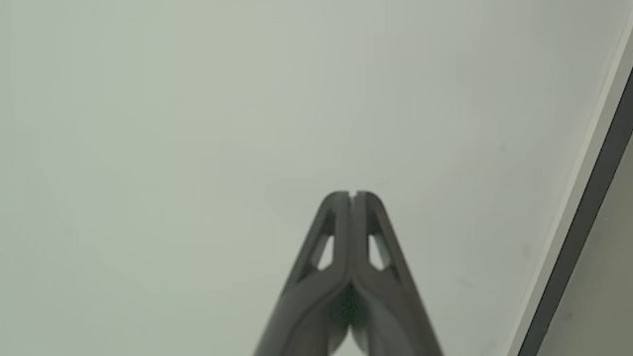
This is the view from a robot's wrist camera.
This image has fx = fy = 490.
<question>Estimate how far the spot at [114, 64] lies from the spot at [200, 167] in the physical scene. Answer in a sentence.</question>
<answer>The spot at [114, 64] lies at a distance from the spot at [200, 167] of about 179 millimeters.</answer>
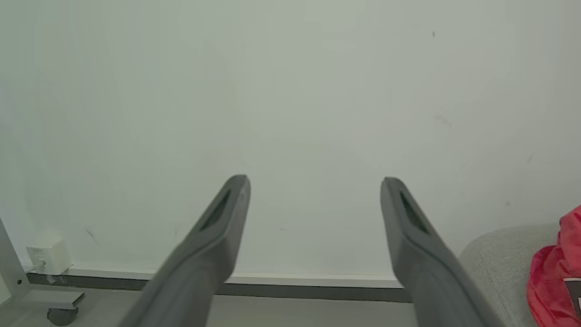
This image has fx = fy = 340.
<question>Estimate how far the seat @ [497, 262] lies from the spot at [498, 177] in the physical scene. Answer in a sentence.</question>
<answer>The seat @ [497, 262] lies at a distance from the spot at [498, 177] of about 300 millimeters.</answer>
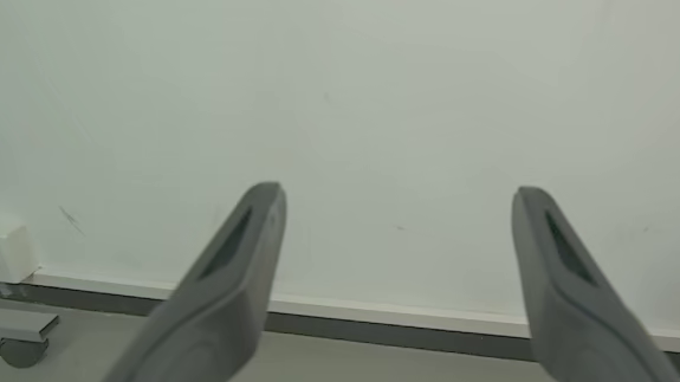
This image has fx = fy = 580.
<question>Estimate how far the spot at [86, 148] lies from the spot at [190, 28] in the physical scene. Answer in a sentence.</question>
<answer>The spot at [86, 148] lies at a distance from the spot at [190, 28] of about 274 millimeters.</answer>
